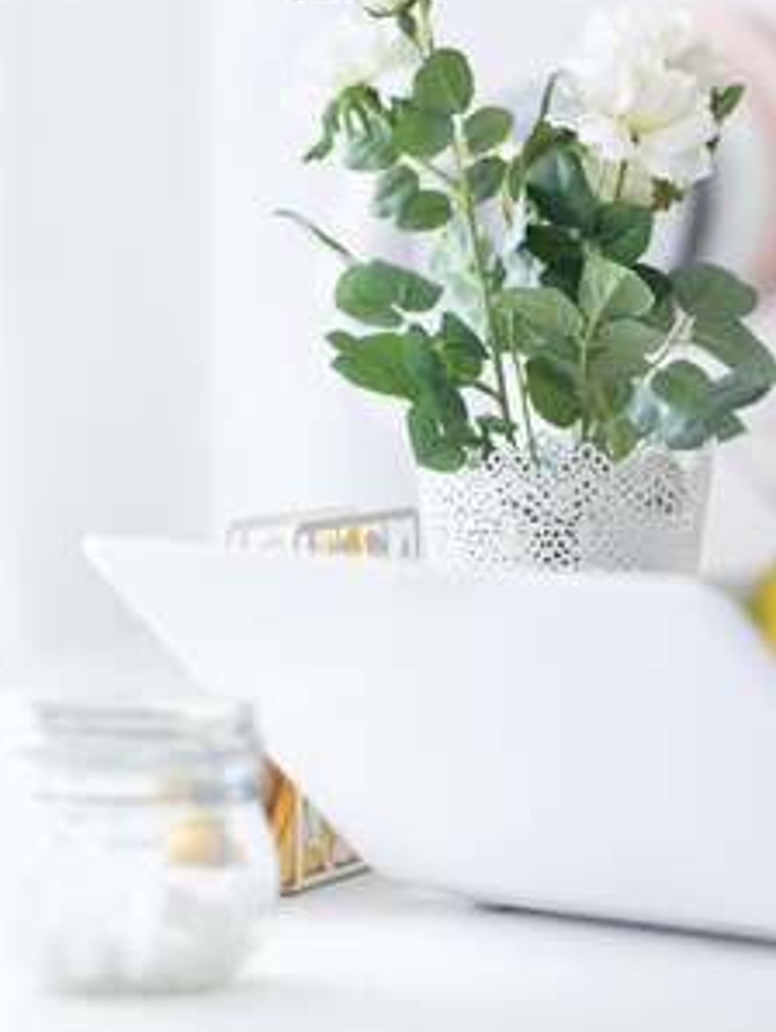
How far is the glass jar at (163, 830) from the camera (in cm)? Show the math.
Endpoints: (146, 703), (146, 995)
True span ~ 9.7 cm
Apparent span = 995 - 703 = 292 px
Focal length ~ 3430 px
Distance = focal length * true span / apparent span = 3430 * 9.7 / 292 = 113.9 cm
